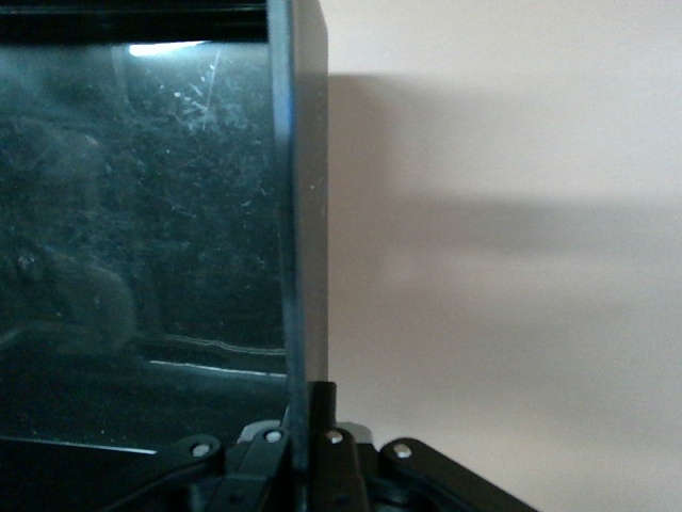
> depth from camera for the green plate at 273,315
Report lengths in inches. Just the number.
Not in the image.
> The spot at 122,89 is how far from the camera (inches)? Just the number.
7.0
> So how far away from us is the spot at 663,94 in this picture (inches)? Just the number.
8.3
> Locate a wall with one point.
368,213
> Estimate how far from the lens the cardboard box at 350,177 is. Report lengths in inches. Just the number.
Not in this picture.
